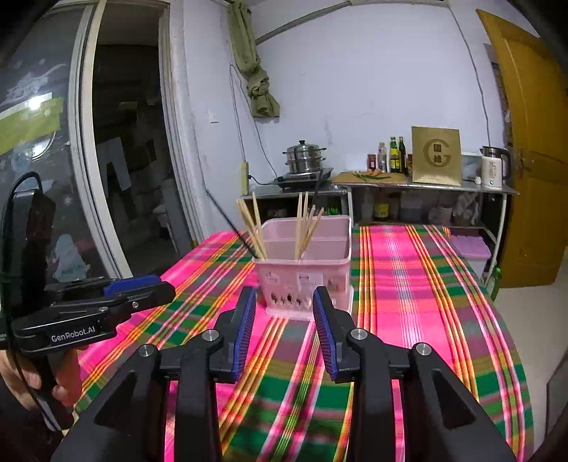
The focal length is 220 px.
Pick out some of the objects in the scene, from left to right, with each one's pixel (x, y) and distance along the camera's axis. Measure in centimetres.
wooden chopstick: [247, 219]; 33.0 cm
pink plastic basket: [288, 285]; 32.4 cm
black gas stove: [290, 181]; 133.4 cm
wooden cutting board: [363, 177]; 118.0 cm
glass bottle: [381, 206]; 141.4 cm
glass bottle: [382, 163]; 138.0 cm
glass bottle: [394, 162]; 132.4 cm
glass bottle: [402, 149]; 126.4 cm
gold paper bag: [437, 153]; 86.3 cm

